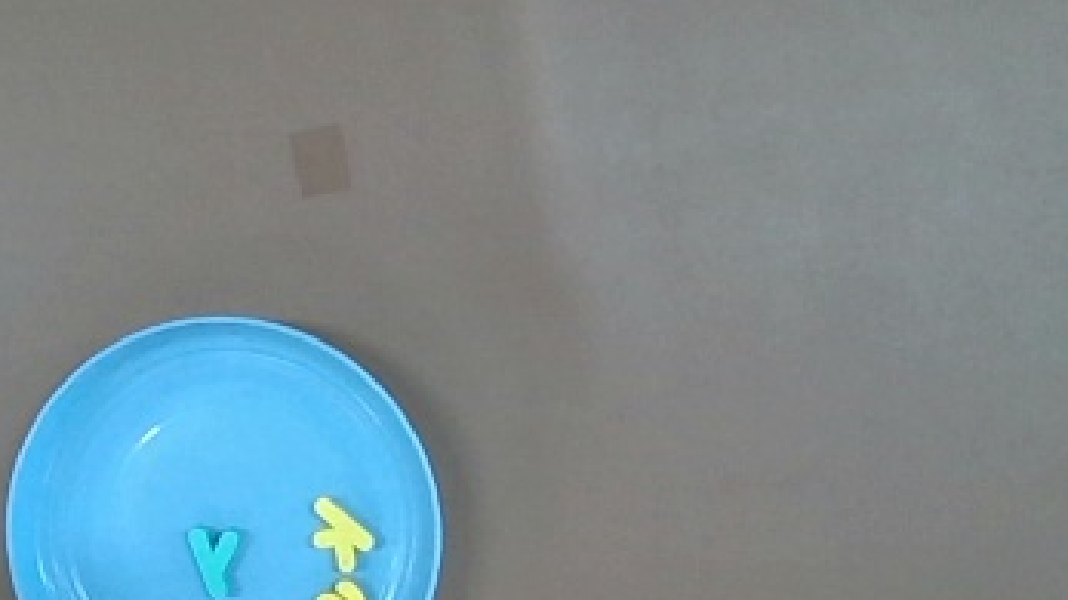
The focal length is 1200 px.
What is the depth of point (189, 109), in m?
0.55
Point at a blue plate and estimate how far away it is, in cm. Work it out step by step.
Pixel: (180, 555)
Endpoints: (7, 532), (441, 532)
Apparent span = 441 - 7 = 434 px
Physical span ~ 19.8 cm
Depth = focal length * physical span / apparent span = 1200 * 19.8 / 434 = 54.7 cm
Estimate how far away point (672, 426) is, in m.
0.55
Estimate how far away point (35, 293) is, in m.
0.56
